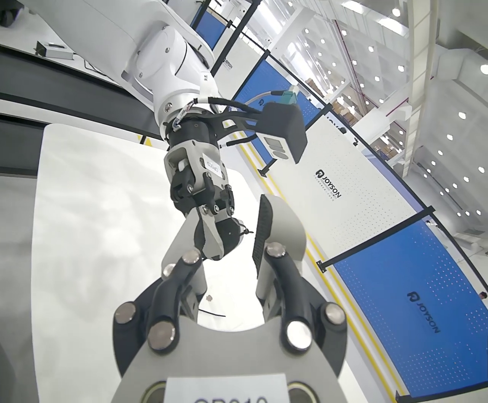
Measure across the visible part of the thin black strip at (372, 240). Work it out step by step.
True size: about 99.0 cm
Edges: (320, 268), (433, 208)
Size in the image = sqrt((433 - 320)^2 + (268 - 208)^2) = 128 px
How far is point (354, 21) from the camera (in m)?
3.590
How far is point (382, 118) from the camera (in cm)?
383.9
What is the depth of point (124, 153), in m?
0.416
